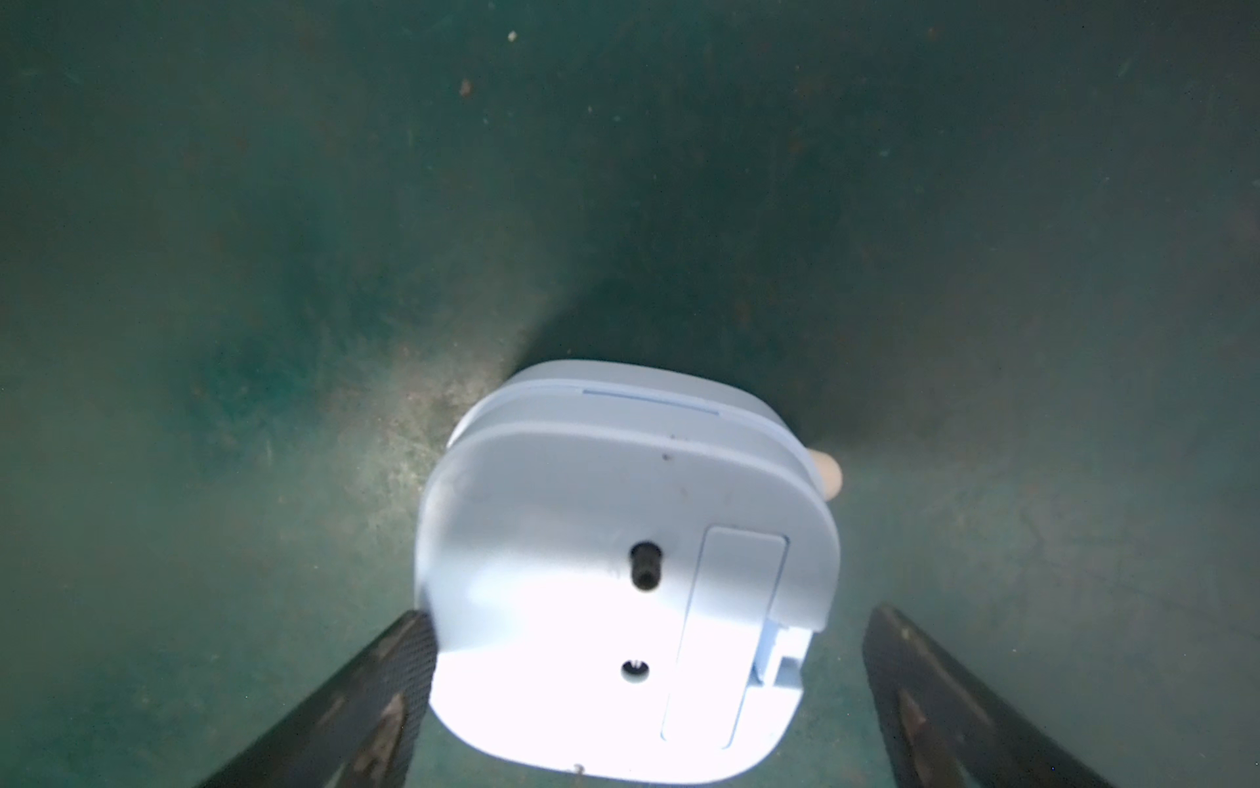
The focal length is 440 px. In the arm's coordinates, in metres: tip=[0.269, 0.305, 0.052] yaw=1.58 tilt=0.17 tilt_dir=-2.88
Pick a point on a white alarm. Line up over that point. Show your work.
White alarm: at (627, 543)
Where the gripper would land: (641, 638)
Error right in the image ≈ -0.003 m
Error up in the image ≈ 0.023 m
Image right, in the arm's axes = (cos(yaw), sin(yaw)) = (cos(1.58), sin(1.58)) = (-0.009, 1.000)
Image up, in the arm's axes = (-sin(yaw), cos(yaw)) = (-1.000, -0.009)
Move = error right * image right + error up * image up = -0.003 * (-0.009, 1.000) + 0.023 * (-1.000, -0.009) = (-0.023, -0.003) m
Target = tip + move = (0.269, 0.305) + (-0.023, -0.003) = (0.246, 0.302) m
Distance to move = sqrt((-0.023)^2 + (-0.003)^2) = 0.023 m
Lined up already (within 0.02 m)? 0.023 >= 0.02, so no
